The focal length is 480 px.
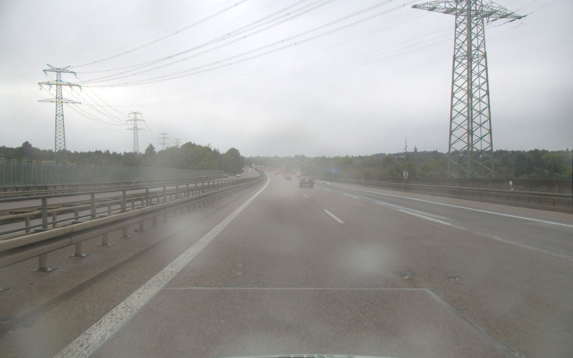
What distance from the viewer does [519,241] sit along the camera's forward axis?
1196 cm

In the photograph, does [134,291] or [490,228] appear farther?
[490,228]

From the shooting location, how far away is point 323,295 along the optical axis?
6398 millimetres

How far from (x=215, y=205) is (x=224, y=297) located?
1699 centimetres

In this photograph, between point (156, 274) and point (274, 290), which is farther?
point (156, 274)

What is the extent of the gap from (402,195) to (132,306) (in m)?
34.1

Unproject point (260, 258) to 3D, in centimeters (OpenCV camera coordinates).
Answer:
(-58, 148, 903)

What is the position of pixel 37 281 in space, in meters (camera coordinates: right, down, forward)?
(-3.45, 1.37, 6.56)

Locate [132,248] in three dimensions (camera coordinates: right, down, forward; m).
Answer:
(-3.16, 1.38, 9.55)

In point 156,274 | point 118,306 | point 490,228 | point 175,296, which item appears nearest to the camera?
point 118,306

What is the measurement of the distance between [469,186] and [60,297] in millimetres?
37916

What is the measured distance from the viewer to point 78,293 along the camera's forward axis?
615 cm

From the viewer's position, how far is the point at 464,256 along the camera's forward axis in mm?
9457

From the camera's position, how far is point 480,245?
11179mm

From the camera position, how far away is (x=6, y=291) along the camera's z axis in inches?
237

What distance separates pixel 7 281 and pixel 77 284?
93 cm

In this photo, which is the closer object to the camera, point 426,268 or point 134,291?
point 134,291

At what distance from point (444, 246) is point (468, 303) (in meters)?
4.92

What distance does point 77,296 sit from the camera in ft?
19.8

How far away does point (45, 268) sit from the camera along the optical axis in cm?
735

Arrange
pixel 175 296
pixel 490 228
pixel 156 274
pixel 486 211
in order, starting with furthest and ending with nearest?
pixel 486 211, pixel 490 228, pixel 156 274, pixel 175 296

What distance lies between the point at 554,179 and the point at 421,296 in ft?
81.8

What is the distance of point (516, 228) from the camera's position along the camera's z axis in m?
14.8
